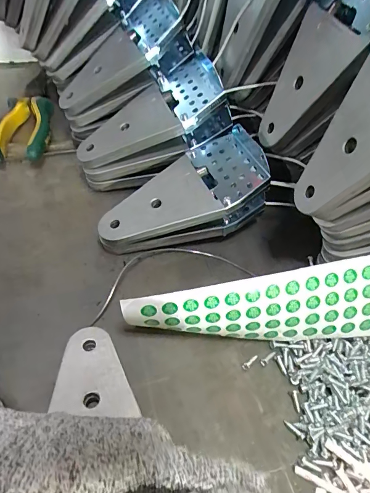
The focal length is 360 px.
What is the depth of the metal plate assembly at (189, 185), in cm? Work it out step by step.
Opposite edges: (110, 252), (256, 142)
Real size ≈ 15.1 cm
Apparent size = √((256 - 110)² + (252 - 142)²) = 183 px
Distance from the camera = focal length · real size / apparent size = 360 · 15.1 / 183 = 29.7 cm
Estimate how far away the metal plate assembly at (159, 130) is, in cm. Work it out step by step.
Opposite edges: (88, 184), (222, 81)
Real size ≈ 15.3 cm
Apparent size = √((222 - 88)² + (184 - 81)²) = 169 px
Distance from the camera = focal length · real size / apparent size = 360 · 15.3 / 169 = 32.6 cm
